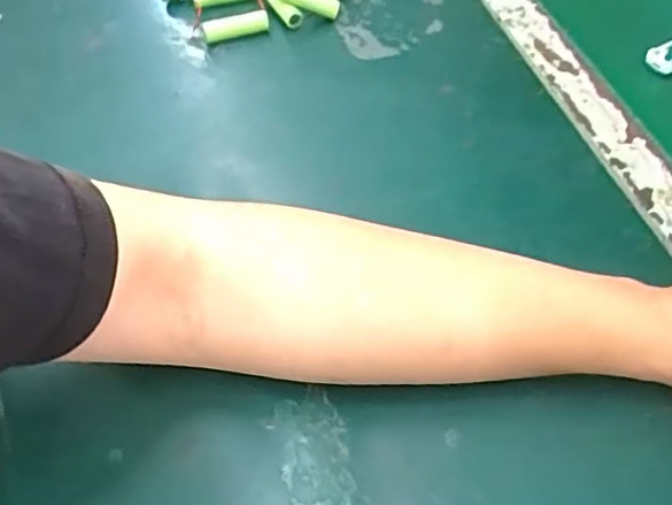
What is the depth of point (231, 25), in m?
0.517
